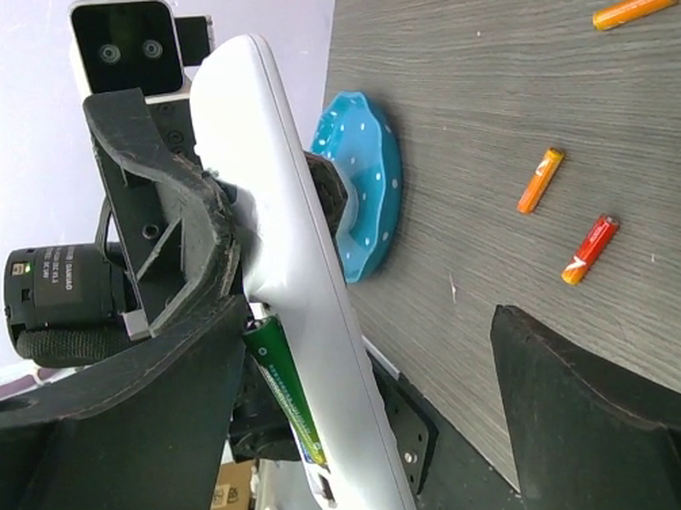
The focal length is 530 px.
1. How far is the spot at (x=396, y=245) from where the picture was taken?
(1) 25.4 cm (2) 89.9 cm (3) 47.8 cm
3
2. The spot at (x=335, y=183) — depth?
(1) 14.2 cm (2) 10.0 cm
1
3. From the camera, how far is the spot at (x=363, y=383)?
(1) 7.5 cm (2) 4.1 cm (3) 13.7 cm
3
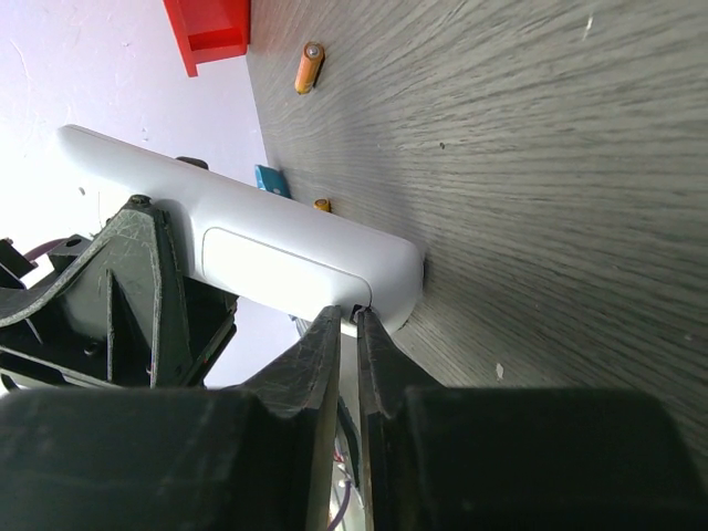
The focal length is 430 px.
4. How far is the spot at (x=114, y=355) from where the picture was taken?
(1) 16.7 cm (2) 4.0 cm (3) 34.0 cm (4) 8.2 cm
1
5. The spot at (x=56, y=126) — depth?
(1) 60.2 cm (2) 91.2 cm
1
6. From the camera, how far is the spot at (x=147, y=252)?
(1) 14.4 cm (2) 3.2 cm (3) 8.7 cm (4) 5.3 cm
1
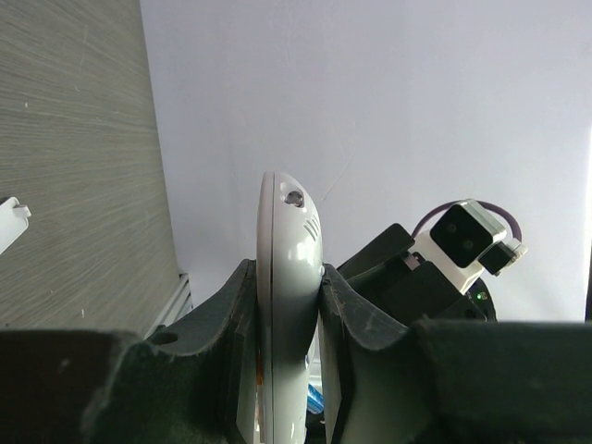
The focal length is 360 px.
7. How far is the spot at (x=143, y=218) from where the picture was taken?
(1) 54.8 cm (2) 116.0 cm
1
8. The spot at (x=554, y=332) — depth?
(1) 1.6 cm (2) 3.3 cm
2
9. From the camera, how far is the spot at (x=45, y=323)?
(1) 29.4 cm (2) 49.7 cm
1
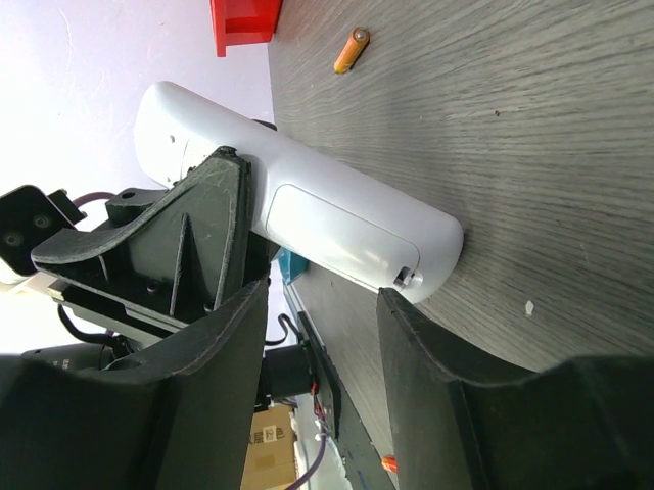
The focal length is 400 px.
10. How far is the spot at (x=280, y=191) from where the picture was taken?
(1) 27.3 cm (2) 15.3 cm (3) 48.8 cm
2
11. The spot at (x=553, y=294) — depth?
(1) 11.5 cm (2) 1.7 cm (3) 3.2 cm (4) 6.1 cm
1
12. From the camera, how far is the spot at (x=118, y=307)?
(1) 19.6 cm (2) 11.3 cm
1
